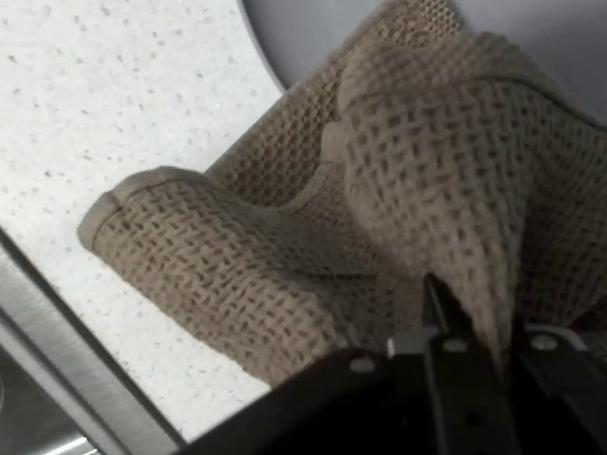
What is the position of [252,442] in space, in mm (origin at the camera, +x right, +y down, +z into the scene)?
(-8, 32, 98)

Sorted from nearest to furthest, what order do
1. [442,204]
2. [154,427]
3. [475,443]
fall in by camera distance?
[475,443] → [442,204] → [154,427]

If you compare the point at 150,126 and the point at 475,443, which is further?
the point at 150,126

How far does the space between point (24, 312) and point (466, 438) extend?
31.7 cm

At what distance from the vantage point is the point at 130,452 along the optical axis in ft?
1.313

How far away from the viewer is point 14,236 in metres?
0.339

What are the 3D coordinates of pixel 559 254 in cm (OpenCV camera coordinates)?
(6.6, 0.7, 16.8)

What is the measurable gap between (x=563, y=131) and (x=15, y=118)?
0.817ft

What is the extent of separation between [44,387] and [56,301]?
0.061 metres

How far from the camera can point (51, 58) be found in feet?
0.988

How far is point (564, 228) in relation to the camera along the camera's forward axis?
0.169 m

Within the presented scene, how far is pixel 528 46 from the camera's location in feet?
0.962

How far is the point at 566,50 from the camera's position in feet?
0.964

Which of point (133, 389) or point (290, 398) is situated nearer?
point (290, 398)

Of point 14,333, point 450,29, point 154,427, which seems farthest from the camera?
point 154,427

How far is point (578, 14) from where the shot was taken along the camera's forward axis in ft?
0.943

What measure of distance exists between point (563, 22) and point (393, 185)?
0.606ft

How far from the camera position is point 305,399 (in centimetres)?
10.9

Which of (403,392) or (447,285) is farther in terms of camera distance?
(447,285)

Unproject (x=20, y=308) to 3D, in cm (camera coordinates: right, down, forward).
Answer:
(-14.8, 4.3, 35.5)

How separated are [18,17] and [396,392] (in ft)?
0.834

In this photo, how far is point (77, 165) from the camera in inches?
12.69

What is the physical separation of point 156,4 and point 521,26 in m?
0.159
